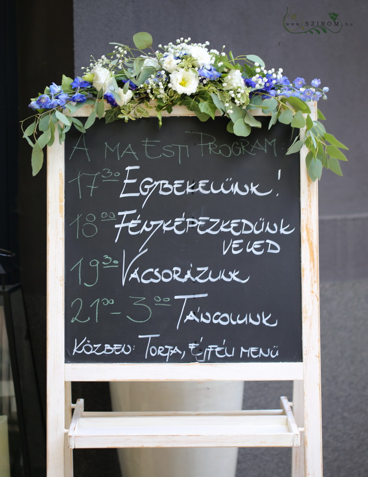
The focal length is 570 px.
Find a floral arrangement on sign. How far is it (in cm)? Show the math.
Location: (186, 89)
Opposite edges: (33, 98), (324, 98)
Size in the image = 324 − 33 = 291 px
Real size ≈ 58.3 cm
Depth = focal length × real size / size in the image = 570 × 58.3 / 291 = 114.2 cm
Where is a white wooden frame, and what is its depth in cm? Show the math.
Location: (181, 371)
Opposite edges: (47, 319), (319, 357)
Size in the image = √((319 − 47)² + (357 − 319)²) = 275 px
Real size ≈ 55.5 cm
Depth = focal length × real size / size in the image = 570 × 55.5 / 275 = 115.0 cm
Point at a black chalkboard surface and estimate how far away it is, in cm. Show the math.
Location: (181, 244)
Opposite edges: (128, 122), (235, 361)
Size in the image = √((235 − 128)² + (361 − 122)²) = 262 px
Real size ≈ 53.7 cm
Depth = focal length × real size / size in the image = 570 × 53.7 / 262 = 116.8 cm
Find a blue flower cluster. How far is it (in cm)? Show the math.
Location: (284, 87)
Opposite edges: (244, 80), (326, 92)
Size in the image = √((326 − 244)² + (92 − 80)²) = 83 px
Real size ≈ 16.5 cm
Depth = focal length × real size / size in the image = 570 × 16.5 / 83 = 113.3 cm
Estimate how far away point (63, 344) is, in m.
1.156
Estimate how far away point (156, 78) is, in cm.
113.7
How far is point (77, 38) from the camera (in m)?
1.560
